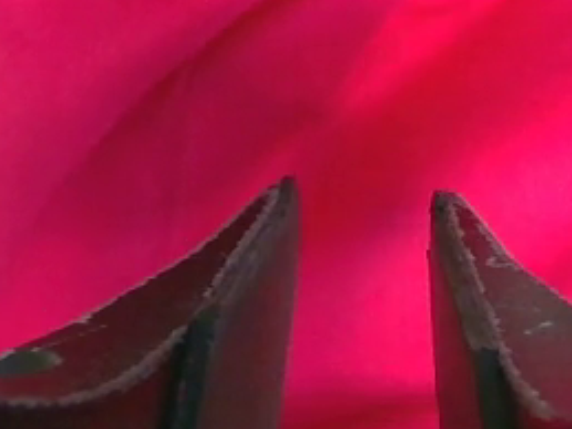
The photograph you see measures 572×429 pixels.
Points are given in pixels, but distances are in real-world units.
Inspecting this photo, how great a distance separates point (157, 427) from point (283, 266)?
0.201ft

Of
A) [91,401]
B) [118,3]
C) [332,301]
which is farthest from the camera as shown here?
[332,301]

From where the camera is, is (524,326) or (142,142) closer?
(524,326)

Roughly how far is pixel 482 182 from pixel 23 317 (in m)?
0.09

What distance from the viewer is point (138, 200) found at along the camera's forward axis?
0.587ft

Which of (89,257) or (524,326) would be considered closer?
(524,326)

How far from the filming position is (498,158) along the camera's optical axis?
169mm

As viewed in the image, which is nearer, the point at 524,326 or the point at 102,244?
the point at 524,326

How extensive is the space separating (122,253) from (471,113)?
0.250 feet

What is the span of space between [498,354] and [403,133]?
0.341ft

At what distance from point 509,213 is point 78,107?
86mm

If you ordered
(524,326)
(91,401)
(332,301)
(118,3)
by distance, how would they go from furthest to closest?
(332,301)
(118,3)
(524,326)
(91,401)

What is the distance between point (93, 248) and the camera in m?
0.18

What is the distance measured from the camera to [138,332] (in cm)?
8.9

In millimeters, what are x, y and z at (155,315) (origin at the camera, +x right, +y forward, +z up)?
(-13, 93, -10)

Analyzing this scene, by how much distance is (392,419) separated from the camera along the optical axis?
187 millimetres

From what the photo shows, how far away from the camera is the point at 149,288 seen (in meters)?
0.10

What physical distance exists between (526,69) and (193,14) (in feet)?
0.22

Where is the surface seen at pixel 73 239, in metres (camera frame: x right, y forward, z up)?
(-0.041, 0.177, -0.004)

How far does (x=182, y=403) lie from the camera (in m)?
0.07

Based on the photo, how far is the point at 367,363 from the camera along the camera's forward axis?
0.18 metres

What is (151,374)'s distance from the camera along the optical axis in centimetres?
7.4

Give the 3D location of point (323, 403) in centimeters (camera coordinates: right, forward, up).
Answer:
(0.8, 18.6, -3.9)
